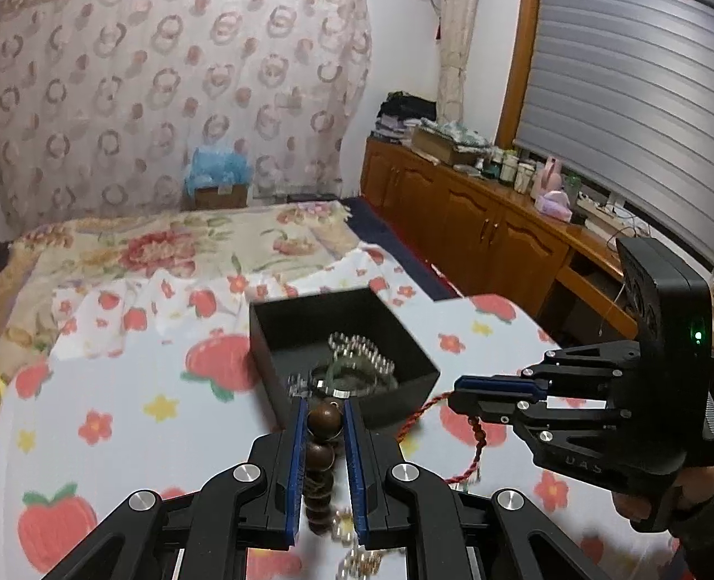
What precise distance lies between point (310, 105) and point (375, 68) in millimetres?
525

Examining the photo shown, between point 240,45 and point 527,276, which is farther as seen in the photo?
point 240,45

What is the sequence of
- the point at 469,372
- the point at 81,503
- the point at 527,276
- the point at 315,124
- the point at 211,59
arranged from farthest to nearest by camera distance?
1. the point at 315,124
2. the point at 211,59
3. the point at 527,276
4. the point at 469,372
5. the point at 81,503

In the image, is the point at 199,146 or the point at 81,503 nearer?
the point at 81,503

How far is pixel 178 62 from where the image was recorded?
136.6 centimetres

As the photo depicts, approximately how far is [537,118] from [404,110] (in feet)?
2.683

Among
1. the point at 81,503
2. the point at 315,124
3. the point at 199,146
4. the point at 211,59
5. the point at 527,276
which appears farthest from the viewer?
the point at 315,124

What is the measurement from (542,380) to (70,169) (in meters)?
2.175

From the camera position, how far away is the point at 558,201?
128.5 cm

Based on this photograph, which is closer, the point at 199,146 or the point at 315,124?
the point at 199,146

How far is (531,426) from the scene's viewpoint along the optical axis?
0.154 m

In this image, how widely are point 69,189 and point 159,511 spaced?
2157 mm

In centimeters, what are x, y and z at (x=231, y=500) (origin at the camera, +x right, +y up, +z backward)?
(-2.7, -4.6, -6.1)

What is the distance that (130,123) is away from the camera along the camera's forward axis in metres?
1.406

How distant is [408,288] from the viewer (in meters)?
1.013

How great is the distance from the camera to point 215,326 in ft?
2.361

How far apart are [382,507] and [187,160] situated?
2087 mm

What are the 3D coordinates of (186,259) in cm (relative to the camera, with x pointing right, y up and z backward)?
(-52.5, 10.5, -96.6)

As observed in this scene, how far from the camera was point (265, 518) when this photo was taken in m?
0.061

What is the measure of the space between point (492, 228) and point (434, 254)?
0.425m

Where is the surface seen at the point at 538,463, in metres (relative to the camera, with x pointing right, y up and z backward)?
(0.095, -0.084, -0.139)

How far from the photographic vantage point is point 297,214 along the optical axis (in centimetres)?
134.4

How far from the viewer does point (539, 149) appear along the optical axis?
5.332ft
